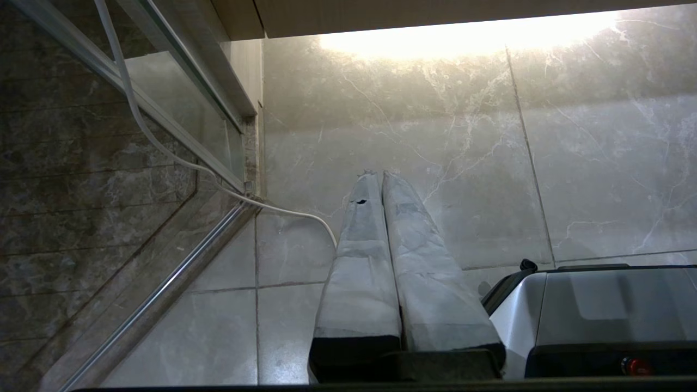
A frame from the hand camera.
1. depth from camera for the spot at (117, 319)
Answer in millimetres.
around 662 mm
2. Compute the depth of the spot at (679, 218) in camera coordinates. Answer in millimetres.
around 716 mm
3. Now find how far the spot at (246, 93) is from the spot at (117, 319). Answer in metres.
around 0.49 m
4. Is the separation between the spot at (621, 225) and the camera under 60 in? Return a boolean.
true
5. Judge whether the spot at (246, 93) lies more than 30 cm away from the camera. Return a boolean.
true
